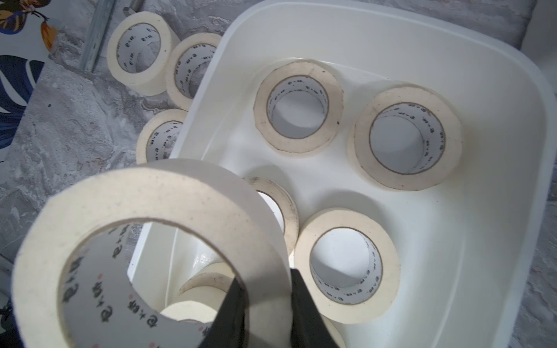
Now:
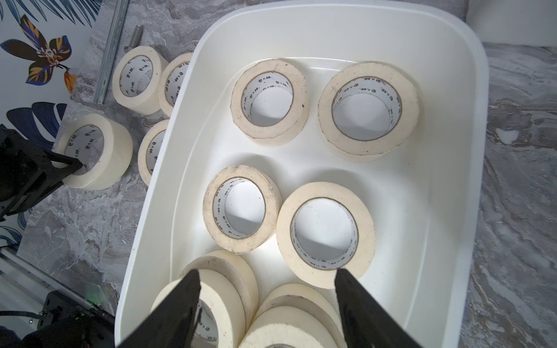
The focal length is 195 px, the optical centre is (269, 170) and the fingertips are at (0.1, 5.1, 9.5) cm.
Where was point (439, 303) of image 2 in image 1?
out of view
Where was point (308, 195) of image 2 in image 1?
[333, 223]
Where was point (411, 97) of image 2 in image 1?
[456, 135]
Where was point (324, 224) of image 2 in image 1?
[341, 250]
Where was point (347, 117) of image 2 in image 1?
[379, 141]
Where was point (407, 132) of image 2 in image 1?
[446, 173]
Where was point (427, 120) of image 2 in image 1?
[468, 163]
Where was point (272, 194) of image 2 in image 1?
[294, 215]
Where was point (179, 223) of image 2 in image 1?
[181, 235]
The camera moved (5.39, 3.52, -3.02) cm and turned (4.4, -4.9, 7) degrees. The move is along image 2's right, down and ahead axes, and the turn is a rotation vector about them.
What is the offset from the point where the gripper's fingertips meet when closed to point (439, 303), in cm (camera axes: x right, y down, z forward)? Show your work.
In image 1: out of view, so can't triangulate
Depth: about 16.8 cm
Right of the camera: about 14.7 cm
Down from the camera: about 10.7 cm
From the fingertips = (right, down, depth) - fingertips = (14.7, 10.7, 16.8) - (0.1, 5.1, 9.5) = (14.6, 5.6, 7.3) cm
Would closing now pinch that exact spot? no
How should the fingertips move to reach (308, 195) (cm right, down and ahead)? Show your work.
In image 1: (333, 223)
Lens distortion: small
Corrected for the turn = (333, 223) rotated by (-4.4, 4.9, -7) degrees = (361, 232)
Shift in x = 361 - 308 = 53 px
Pixels from centre = 361 - 269 = 92 px
Depth = (focal length * move right - pixels from centre * move ahead) / shift = (195 * 5.39 - 92 * (-3.02)) / 53 = (1051.05 - (-277.84)) / 53 = 1328.89 / 53 = 25.1 cm
Right of the camera: about 5.0 cm
Down from the camera: about 3.0 cm
From the fingertips = (right, down, depth) - fingertips = (5.0, 3.0, 25.1) - (0.1, 5.1, 9.5) = (4.9, -2.1, 15.6) cm
Would closing now pinch that exact spot? no
